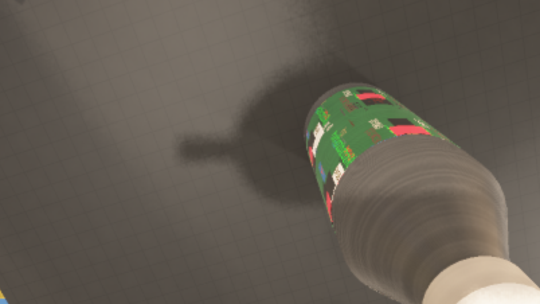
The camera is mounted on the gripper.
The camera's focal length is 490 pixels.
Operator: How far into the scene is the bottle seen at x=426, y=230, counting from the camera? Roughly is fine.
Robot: Approximately 15 cm.
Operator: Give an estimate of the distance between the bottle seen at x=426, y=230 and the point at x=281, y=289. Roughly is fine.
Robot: Approximately 21 cm.
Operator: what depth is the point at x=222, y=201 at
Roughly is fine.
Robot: Approximately 32 cm.
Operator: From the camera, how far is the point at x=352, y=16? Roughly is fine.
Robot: Approximately 29 cm.
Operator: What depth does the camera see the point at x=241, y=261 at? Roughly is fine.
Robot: Approximately 33 cm.
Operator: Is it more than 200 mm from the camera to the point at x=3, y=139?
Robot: Yes.
